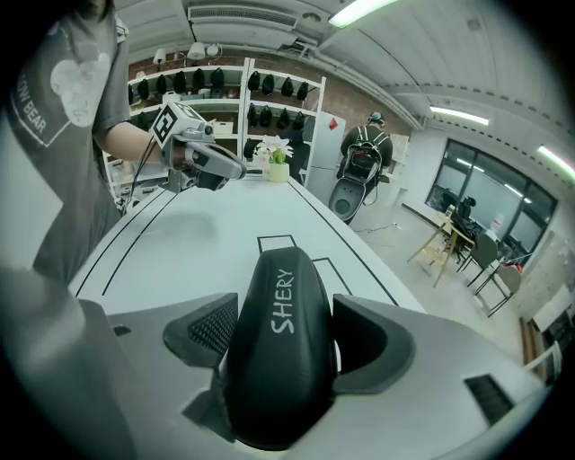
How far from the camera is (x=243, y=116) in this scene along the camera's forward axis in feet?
4.275

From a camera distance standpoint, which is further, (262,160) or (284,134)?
(284,134)

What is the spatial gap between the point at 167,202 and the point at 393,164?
193.83 inches

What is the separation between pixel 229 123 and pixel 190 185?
169.3 centimetres

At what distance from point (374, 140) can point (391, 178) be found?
264.2 cm

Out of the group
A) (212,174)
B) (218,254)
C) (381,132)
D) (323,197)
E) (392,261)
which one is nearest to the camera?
(218,254)

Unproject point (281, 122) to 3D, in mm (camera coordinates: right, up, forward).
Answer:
(-76, 1332, 1443)

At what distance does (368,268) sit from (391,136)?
14.334 feet

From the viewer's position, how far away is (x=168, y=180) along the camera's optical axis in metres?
0.217

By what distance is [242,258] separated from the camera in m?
0.206

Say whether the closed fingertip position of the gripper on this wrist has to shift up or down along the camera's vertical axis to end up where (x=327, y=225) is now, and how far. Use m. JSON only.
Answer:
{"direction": "up", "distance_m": 0.059}

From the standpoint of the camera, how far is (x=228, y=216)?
0.993ft

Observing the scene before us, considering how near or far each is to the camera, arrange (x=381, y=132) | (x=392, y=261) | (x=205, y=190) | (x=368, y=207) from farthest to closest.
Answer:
(x=368, y=207), (x=392, y=261), (x=381, y=132), (x=205, y=190)

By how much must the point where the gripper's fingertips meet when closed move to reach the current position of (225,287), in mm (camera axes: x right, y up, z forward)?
(-74, -24, 53)

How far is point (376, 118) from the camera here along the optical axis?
1.046m

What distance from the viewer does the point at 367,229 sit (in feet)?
6.742

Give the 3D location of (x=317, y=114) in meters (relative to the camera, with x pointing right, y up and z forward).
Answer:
(0.418, 1.597, 1.538)

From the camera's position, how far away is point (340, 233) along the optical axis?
0.301 m

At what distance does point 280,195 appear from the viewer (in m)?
0.453

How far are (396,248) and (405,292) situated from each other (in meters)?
2.128

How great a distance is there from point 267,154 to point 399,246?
2310mm

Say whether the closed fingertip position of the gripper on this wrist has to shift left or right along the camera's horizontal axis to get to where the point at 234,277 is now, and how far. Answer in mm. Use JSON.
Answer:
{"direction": "left", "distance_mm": 68}

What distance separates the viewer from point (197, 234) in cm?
23.8

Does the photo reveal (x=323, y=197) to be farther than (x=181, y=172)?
Yes

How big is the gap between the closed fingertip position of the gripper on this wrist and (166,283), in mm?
168

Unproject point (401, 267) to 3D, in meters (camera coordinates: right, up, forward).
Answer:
(1.440, -0.495, 1.384)
